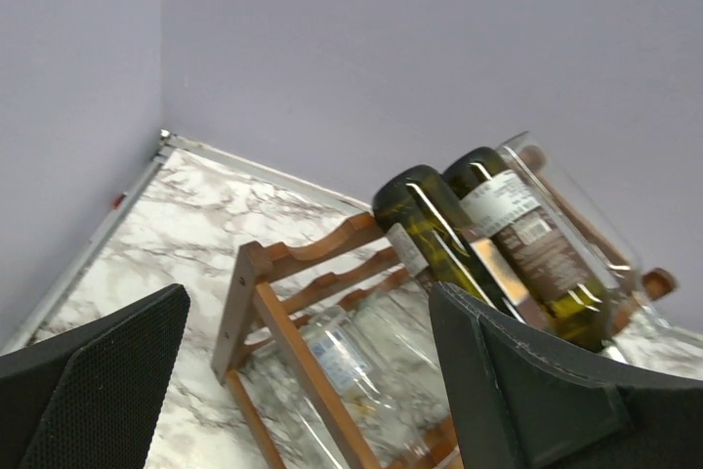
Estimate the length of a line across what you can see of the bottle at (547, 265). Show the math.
True size ≈ 21.4 cm
Endpoints: (463, 156), (603, 339)
Size in the image = √((603 - 463)² + (339 - 156)²) = 230 px
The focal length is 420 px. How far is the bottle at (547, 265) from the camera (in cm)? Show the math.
Distance = focal length · true size / size in the image = 420 · 21.4 / 230 = 39.1 cm
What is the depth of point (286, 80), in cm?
63.1
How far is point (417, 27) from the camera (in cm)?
53.6
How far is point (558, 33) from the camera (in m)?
0.506
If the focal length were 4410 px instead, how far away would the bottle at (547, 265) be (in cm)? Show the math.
Distance = focal length · true size / size in the image = 4410 · 21.4 / 230 = 410.3 cm
